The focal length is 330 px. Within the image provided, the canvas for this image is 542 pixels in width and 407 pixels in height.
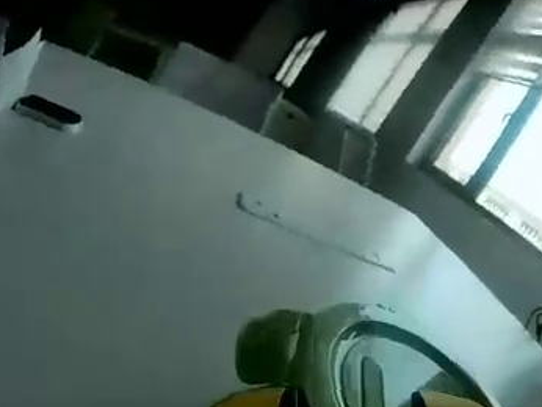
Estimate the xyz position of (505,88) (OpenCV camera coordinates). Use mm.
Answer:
(1373, -778, 1590)

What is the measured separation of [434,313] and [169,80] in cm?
107.2

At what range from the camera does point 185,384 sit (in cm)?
18.1

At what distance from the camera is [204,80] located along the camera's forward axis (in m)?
1.121

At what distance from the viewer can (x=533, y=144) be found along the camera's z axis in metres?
1.280

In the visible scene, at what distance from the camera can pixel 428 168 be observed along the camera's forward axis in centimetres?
202.7

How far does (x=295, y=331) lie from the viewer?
14.7cm

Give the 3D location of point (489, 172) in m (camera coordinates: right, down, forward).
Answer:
(1.154, -0.199, 1.504)

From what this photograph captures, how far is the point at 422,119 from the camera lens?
7.045ft

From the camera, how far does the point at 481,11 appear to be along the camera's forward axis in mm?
1939

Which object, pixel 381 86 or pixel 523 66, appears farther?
pixel 381 86

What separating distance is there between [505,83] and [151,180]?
2.098 meters

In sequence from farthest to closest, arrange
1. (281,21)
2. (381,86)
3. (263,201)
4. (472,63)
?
(281,21)
(381,86)
(472,63)
(263,201)

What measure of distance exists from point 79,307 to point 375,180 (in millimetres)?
2396

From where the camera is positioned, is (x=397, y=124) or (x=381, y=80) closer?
(x=397, y=124)

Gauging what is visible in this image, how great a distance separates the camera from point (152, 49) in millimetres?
3140

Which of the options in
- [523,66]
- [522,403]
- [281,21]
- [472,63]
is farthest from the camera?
[281,21]

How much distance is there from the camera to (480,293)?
0.673 m

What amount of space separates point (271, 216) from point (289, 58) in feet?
16.862

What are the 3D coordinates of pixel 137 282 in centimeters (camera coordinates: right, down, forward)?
(-10.9, 5.7, 24.3)

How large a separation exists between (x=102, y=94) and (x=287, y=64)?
16.200 ft

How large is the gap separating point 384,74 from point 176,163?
3196 mm

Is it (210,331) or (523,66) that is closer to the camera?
(210,331)
